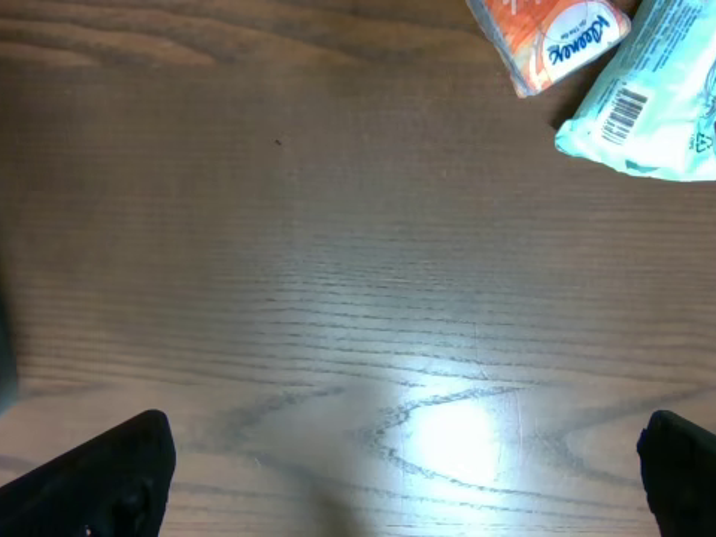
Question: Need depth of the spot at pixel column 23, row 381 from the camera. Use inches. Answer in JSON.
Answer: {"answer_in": 12.3}

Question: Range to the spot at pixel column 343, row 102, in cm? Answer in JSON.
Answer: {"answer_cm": 25.2}

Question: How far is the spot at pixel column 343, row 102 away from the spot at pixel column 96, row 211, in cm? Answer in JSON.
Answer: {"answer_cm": 15.0}

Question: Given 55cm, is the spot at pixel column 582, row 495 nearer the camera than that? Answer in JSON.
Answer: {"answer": true}

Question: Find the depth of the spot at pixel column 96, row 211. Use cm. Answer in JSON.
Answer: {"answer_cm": 28.1}

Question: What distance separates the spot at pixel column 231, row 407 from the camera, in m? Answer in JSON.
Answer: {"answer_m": 0.303}

